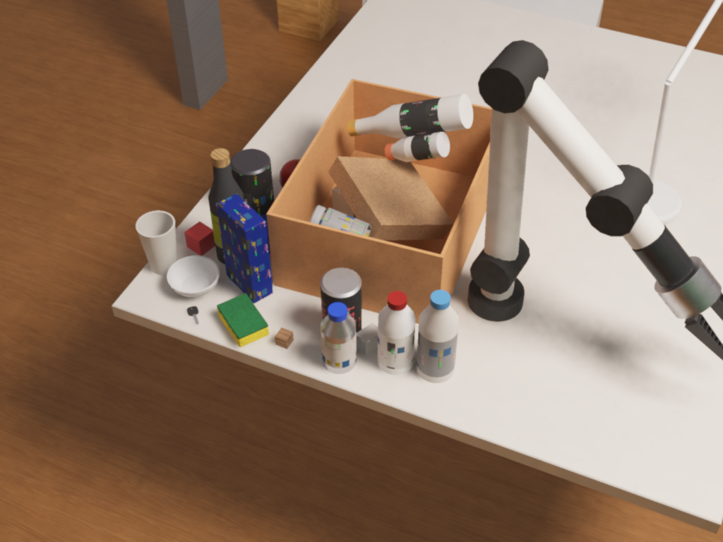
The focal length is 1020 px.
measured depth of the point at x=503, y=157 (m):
1.50
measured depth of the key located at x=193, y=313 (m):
1.74
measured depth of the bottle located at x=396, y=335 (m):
1.58
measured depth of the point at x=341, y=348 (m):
1.60
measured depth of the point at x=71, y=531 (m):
2.13
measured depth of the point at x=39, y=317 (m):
2.55
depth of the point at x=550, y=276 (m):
1.80
